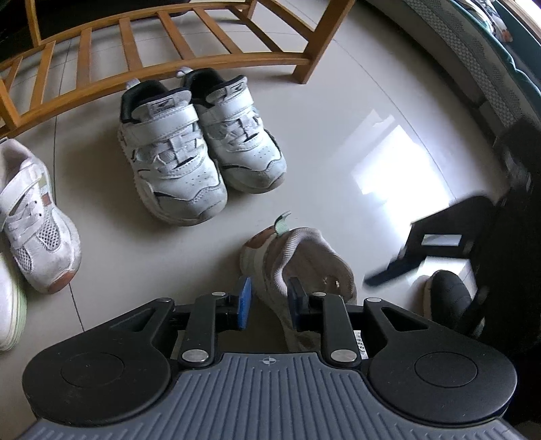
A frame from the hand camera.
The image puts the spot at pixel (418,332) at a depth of 67 millimetres.
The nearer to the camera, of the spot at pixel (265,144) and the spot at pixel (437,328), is the spot at pixel (437,328).
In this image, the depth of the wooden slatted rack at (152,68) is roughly 230 millimetres.
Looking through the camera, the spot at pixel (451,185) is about 408 millimetres away.
